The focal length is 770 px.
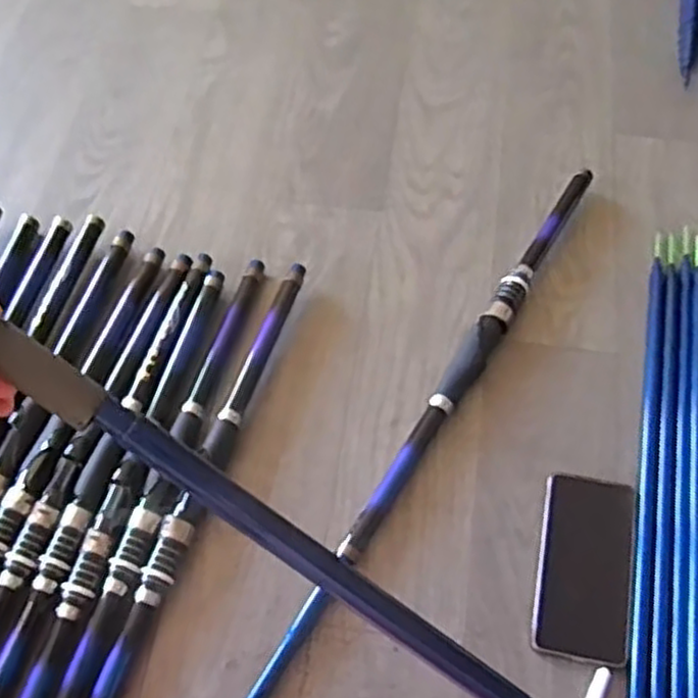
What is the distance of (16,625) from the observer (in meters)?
0.577

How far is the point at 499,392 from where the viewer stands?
2.415 ft

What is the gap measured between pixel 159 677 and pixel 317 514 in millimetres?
188

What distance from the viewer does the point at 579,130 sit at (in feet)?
3.052

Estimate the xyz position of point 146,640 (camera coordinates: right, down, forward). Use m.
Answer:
(-0.164, 0.235, 0.584)

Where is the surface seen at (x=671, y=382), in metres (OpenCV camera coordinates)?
(0.297, 0.035, 0.729)

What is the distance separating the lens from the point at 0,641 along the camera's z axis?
22.39 inches

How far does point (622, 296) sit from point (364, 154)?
328 millimetres

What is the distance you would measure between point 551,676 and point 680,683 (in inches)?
3.73

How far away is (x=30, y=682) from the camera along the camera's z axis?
0.553 metres

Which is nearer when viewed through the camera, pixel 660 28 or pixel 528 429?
pixel 528 429

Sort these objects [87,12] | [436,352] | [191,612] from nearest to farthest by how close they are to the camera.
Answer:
1. [191,612]
2. [436,352]
3. [87,12]

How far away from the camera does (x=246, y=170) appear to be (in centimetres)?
90.1

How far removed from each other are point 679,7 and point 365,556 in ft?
2.689

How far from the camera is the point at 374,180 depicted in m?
0.895

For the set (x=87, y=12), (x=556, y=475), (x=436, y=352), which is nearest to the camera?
(x=556, y=475)

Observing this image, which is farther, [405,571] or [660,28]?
[660,28]

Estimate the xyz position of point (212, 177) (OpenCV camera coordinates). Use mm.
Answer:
(-154, -186, 892)

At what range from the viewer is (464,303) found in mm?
795

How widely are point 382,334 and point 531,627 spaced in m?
0.315

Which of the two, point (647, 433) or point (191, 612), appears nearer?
point (191, 612)

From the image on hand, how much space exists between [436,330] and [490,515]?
0.202 m

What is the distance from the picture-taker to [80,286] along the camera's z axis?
0.790m
